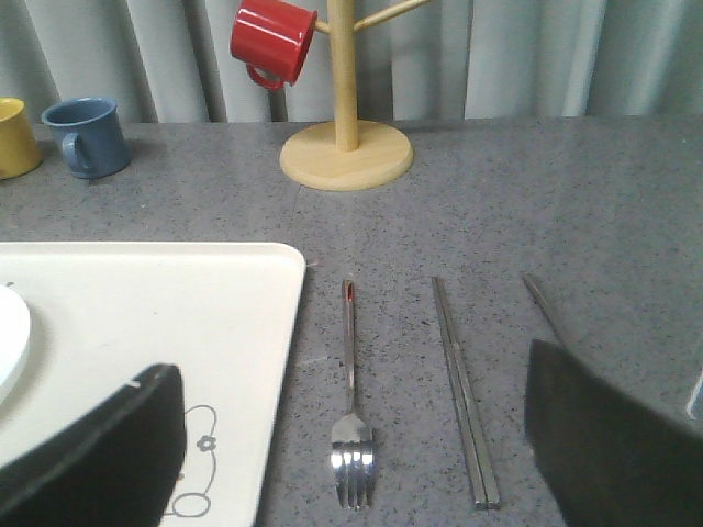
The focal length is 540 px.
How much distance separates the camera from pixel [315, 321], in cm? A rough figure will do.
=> 41 centimeters
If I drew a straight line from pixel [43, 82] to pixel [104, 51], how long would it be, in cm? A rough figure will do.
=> 11 centimeters
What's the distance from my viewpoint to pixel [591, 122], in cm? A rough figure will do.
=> 65 centimeters
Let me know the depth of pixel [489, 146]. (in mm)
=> 615 millimeters
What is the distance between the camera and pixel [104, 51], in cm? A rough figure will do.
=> 67 centimeters
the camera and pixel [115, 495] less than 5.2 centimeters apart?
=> No
